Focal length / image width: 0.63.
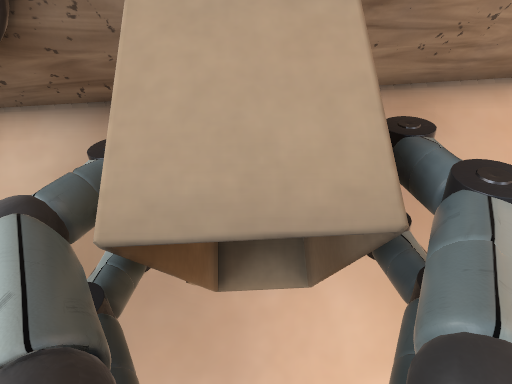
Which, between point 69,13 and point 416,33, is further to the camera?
point 416,33

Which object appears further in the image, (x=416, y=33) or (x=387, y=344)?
(x=416, y=33)

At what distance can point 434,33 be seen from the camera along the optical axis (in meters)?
0.339

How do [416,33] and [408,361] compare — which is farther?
[416,33]

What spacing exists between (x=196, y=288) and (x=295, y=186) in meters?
0.242

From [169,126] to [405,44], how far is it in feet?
1.176

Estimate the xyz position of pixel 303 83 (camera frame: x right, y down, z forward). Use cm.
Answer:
(1.1, -2.4, 7.3)

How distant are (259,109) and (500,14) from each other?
1.277ft

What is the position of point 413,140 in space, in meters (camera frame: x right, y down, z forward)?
(0.046, -0.015, 0.095)

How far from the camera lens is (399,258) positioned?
10.8 cm

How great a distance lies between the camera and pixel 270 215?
63 mm

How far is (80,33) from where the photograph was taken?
0.959ft

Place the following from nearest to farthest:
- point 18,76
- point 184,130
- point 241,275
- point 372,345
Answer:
point 184,130 < point 241,275 < point 372,345 < point 18,76

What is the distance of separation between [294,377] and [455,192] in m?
0.232

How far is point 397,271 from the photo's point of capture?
0.107 metres

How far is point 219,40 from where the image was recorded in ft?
0.256

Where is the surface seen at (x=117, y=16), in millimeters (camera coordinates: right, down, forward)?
(-120, -152, 283)

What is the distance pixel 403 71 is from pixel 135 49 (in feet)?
1.246

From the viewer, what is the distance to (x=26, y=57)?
1.008 feet

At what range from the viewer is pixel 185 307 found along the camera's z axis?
0.904 ft

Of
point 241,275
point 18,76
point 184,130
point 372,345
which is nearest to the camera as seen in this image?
point 184,130

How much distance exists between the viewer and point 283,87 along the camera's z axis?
7.3 centimetres

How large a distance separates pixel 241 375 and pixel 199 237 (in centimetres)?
23.5
